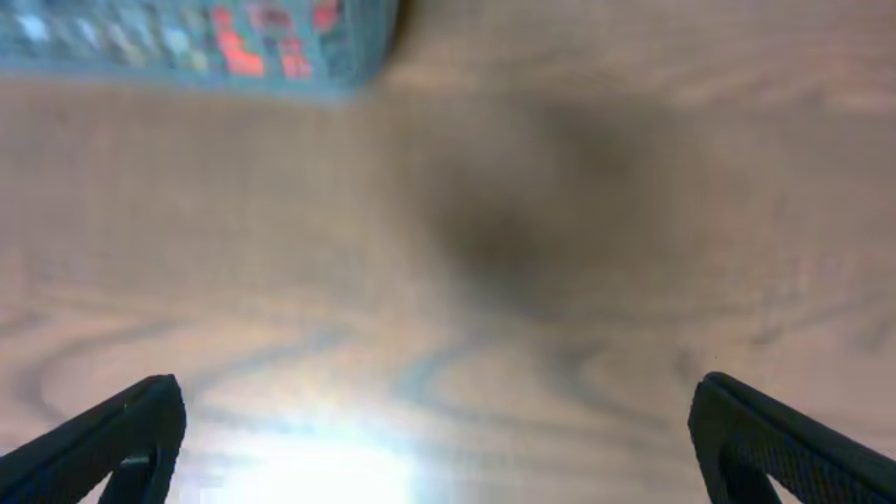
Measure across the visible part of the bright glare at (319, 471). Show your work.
True size ≈ 10.5 cm
Endpoints: (235, 471), (410, 471)
Apparent size = 410 - 235 = 175 px
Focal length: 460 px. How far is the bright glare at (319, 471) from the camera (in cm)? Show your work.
Distance from the camera = focal length · true size / apparent size = 460 · 10.5 / 175 = 27.6 cm
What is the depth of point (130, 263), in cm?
30.3
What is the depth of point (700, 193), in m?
0.318
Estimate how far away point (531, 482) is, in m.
0.269
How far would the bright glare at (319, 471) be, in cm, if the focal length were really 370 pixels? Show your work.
Distance from the camera = focal length · true size / apparent size = 370 · 10.5 / 175 = 22.2 cm
